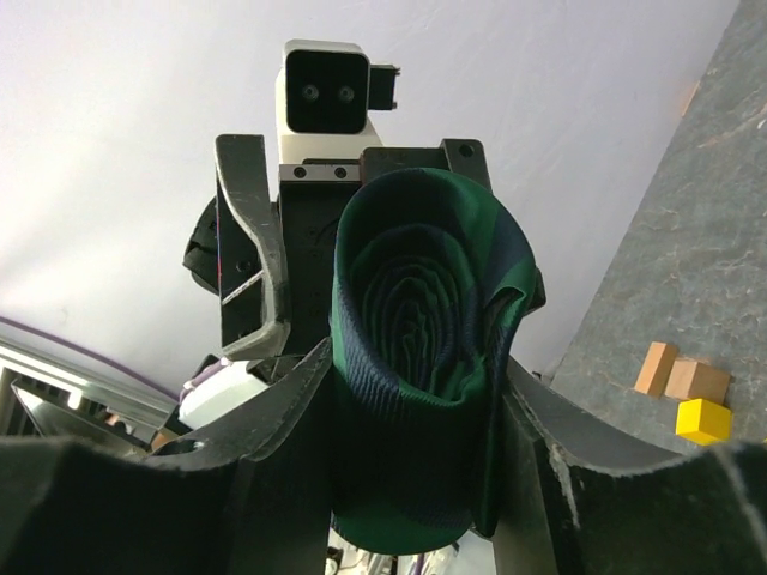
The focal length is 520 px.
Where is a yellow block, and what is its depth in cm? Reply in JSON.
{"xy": [702, 418], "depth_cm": 37.0}
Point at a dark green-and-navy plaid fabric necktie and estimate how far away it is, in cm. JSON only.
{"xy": [434, 260], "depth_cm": 14.7}
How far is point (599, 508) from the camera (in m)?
0.031
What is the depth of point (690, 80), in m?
0.730
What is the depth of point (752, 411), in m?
0.359
